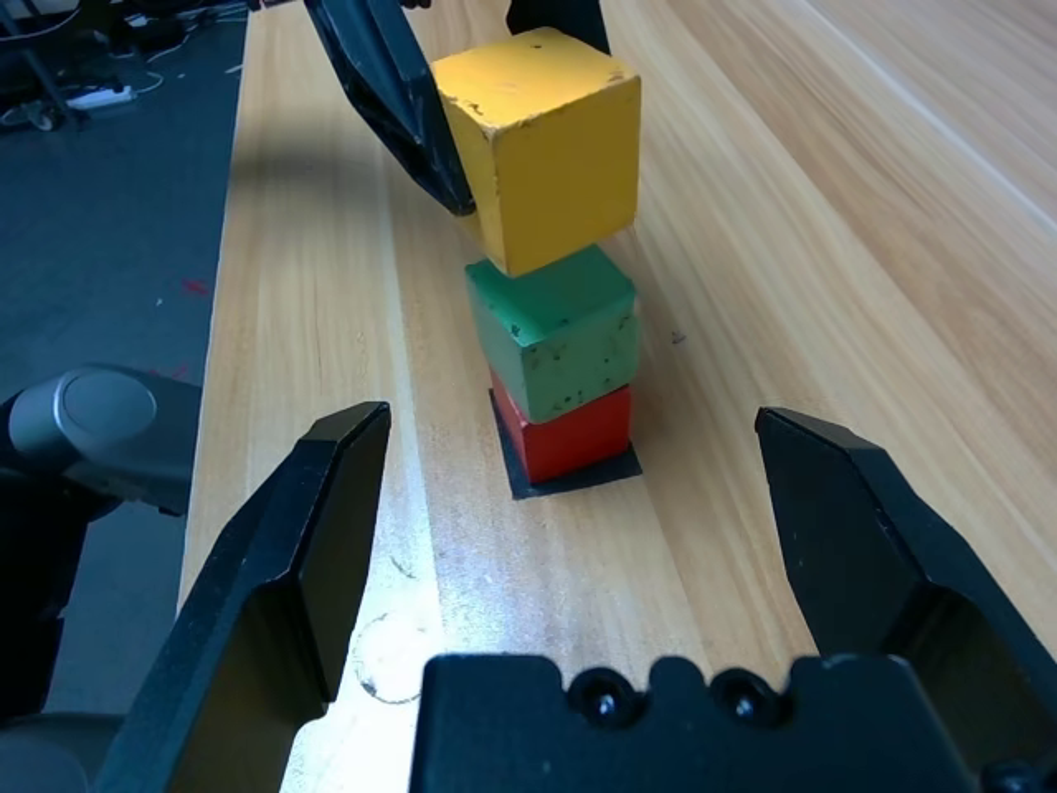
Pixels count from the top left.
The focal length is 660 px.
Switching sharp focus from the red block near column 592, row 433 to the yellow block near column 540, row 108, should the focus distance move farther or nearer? nearer
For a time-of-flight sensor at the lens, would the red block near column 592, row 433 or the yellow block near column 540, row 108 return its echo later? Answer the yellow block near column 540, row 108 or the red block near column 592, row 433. the red block
